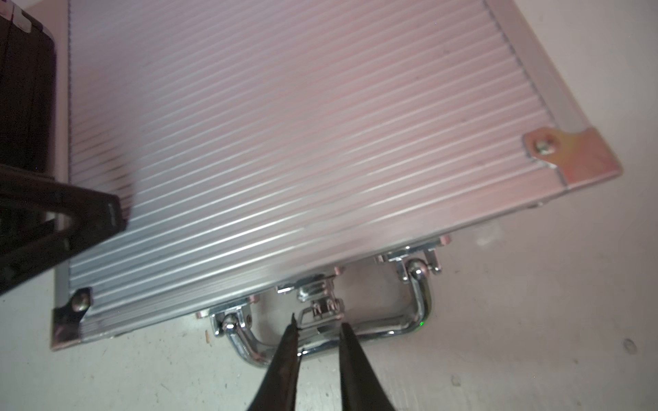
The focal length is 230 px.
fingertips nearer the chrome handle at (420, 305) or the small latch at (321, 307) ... The small latch.
